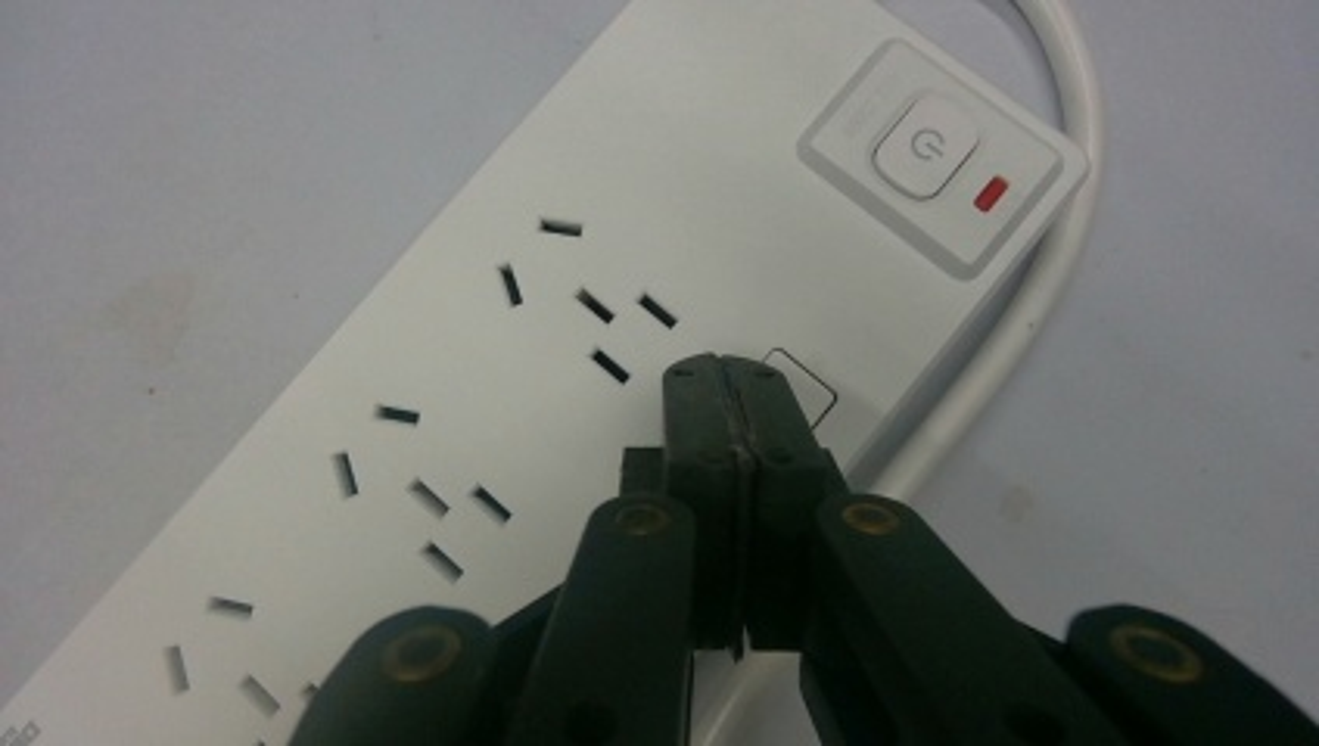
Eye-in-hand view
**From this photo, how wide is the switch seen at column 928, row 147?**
1.7 cm.

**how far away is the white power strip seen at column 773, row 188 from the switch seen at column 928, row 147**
2.7 cm.

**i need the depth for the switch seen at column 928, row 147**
11.7 cm.

